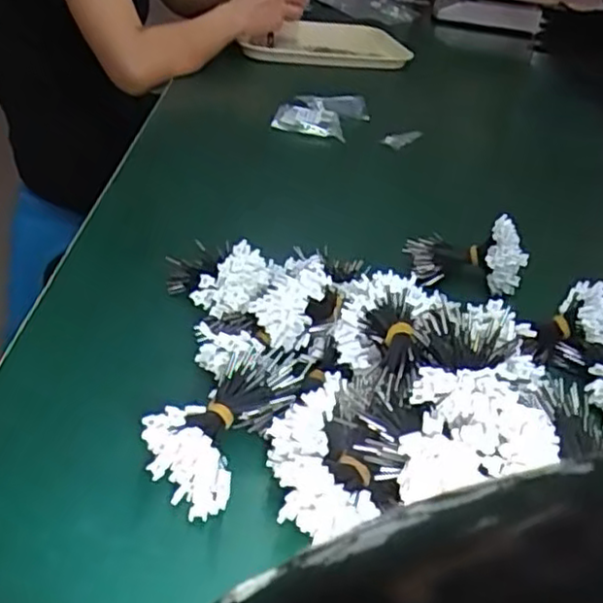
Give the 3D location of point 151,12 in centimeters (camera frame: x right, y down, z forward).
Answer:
(-29.5, -57.0, 134.3)

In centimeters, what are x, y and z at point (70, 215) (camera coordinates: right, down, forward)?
(-39.6, -14.8, 118.5)

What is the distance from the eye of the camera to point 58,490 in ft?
1.161

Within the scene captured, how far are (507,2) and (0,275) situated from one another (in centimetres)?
136.3

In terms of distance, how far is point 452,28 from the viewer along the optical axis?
1.513 meters

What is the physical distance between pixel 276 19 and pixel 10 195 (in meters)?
1.044

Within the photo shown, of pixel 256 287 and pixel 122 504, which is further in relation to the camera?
pixel 256 287

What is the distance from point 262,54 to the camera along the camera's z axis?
1066 mm

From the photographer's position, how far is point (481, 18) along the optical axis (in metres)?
1.453

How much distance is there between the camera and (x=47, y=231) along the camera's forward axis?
3.981 feet

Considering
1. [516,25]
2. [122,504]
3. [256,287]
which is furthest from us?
[516,25]

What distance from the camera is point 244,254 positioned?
46.6 centimetres

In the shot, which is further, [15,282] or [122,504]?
[15,282]

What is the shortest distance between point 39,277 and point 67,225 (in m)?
0.124

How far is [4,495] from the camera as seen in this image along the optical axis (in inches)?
13.65

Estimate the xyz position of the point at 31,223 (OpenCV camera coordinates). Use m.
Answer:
(-0.475, -0.137, 1.220)

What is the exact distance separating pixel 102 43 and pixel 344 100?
34.4cm

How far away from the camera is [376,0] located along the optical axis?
154.1 centimetres

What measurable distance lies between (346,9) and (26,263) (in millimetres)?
849

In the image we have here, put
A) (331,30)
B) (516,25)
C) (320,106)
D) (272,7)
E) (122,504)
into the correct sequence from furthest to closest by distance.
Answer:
(516,25) > (331,30) > (272,7) > (320,106) > (122,504)

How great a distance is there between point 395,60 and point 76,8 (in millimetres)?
506

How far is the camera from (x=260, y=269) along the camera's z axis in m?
0.465

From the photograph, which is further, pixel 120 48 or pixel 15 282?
pixel 15 282
